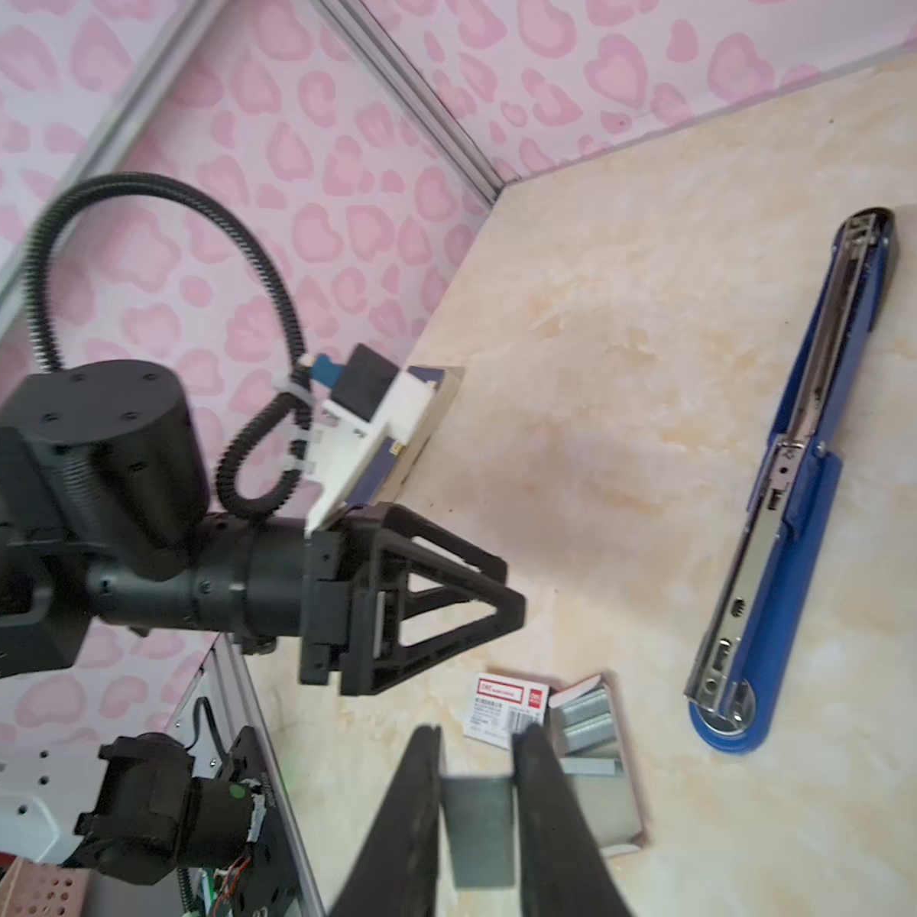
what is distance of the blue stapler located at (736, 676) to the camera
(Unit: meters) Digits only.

0.245

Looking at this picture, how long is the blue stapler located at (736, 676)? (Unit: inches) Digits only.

11.4

